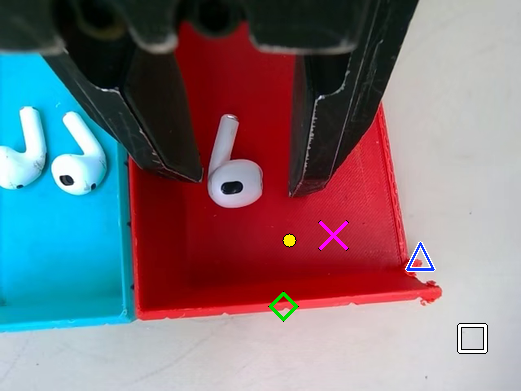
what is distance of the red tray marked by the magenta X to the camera approximately 102 mm
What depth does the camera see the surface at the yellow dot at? approximately 103 mm
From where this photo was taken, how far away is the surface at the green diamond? approximately 73 mm
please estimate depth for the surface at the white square approximately 96 mm
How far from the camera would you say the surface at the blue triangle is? approximately 99 mm
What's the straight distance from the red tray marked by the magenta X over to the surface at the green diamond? approximately 36 mm
